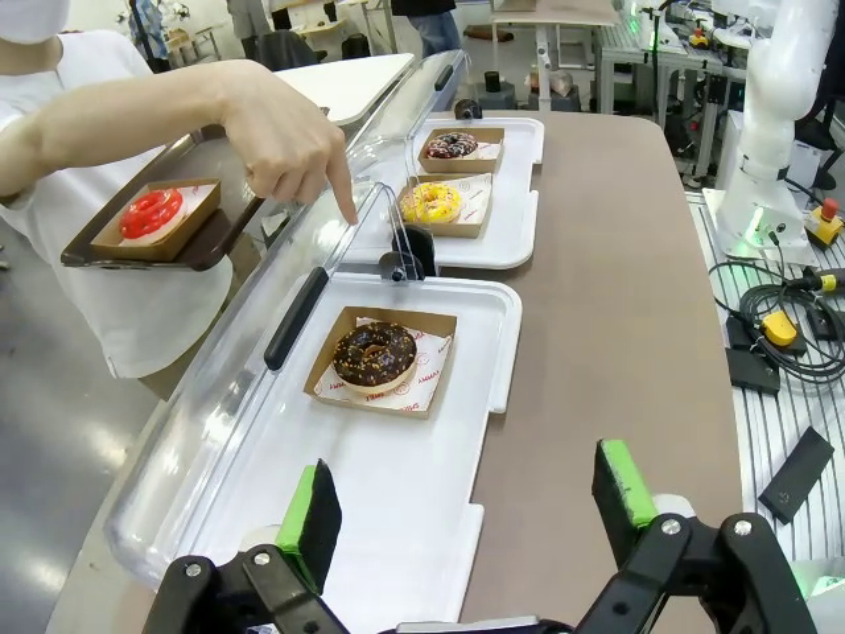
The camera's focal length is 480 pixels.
Input: What does the chocolate donut at (376, 353) measure across (inches)? Digits only.
Output: 3.6
Input: Which is farther out, the white tray at (503, 245) or the cardboard box at (429, 322)?
Output: white tray
Input: What is the distance between the camera and the chocolate donut at (376, 353) (inches)? Digits only.
Output: 20.6
